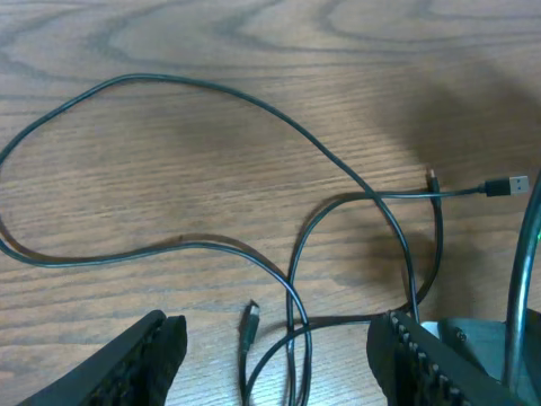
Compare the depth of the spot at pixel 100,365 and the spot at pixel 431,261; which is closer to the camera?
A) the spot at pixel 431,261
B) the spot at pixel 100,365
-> B
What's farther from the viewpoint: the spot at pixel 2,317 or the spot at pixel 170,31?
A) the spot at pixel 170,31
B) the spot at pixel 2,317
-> A
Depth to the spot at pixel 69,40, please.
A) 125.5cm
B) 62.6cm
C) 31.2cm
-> C
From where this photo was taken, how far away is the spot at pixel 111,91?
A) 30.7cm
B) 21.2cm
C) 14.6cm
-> A
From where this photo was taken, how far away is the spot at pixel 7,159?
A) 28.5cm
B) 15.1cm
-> A
